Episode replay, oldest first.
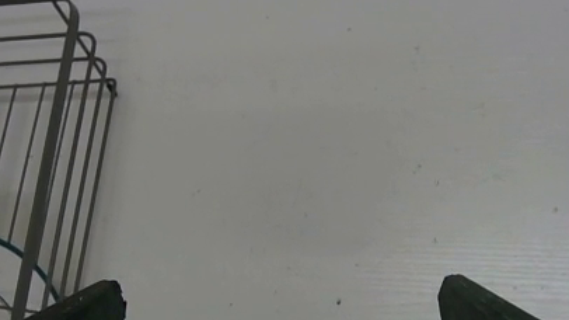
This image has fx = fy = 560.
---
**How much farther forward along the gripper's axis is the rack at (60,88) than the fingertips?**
~0.234 m

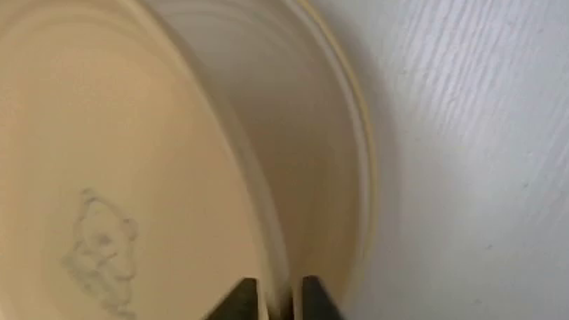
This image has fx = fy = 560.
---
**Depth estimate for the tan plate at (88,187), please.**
~0.200 m

